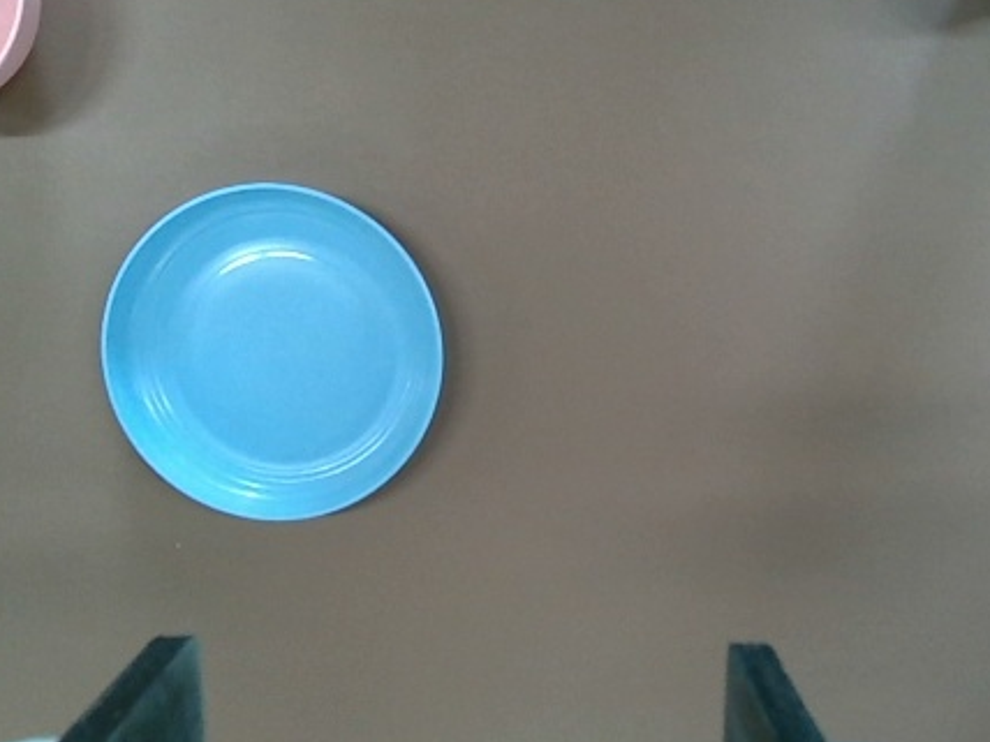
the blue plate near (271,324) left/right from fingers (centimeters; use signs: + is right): -14.0
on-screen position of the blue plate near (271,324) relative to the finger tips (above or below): above
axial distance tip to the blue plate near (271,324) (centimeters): 37.6
